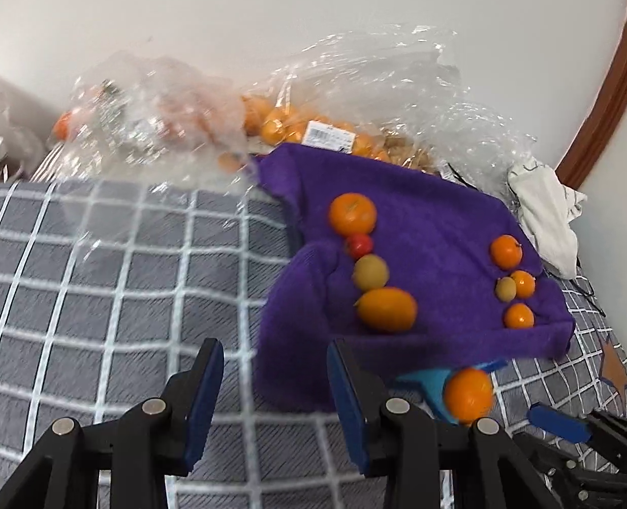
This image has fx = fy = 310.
sensor-to-point at <437, 427> distance ... 7.4cm
farthest of the point at <269, 481> and the point at <515, 129> ... the point at <515, 129>
the point at <223, 228> camera distance ... 23.4cm
estimated depth of the point at <134, 321> ... 16.4cm
proximity winner the point at <173, 379> vs the point at <138, 50> ... the point at <173, 379>
direct distance the point at <138, 50>–the point at <223, 228> ... 30.4cm
